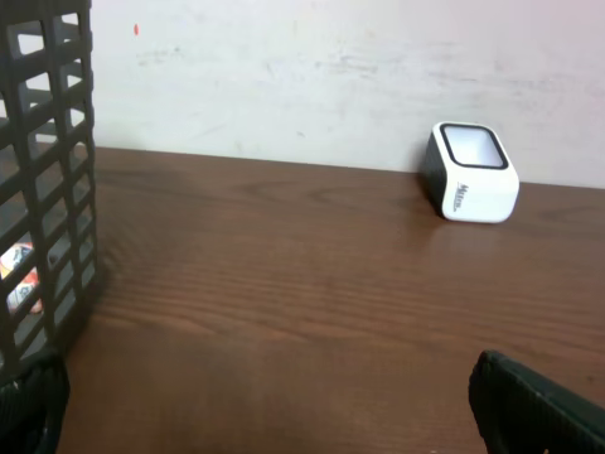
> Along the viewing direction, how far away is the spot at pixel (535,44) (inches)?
21.5
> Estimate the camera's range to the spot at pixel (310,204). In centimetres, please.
50.4
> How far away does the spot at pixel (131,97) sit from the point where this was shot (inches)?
21.5
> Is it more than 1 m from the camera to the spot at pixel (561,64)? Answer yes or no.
no
